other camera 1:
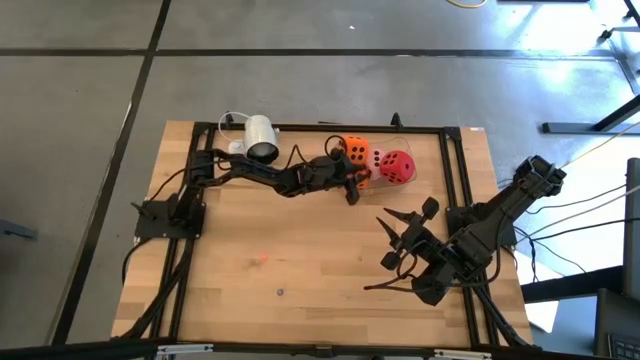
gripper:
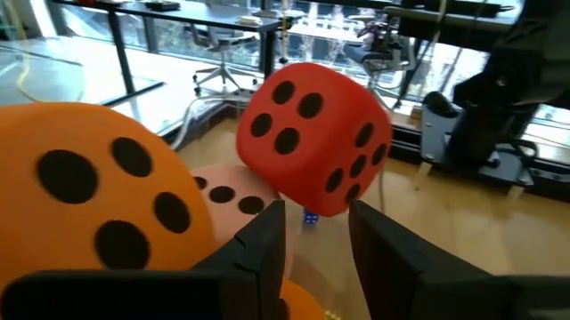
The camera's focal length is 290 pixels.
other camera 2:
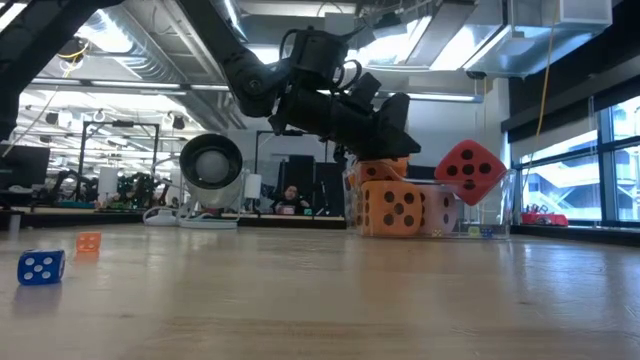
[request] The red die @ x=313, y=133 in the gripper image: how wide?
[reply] Approx. 103 millimeters
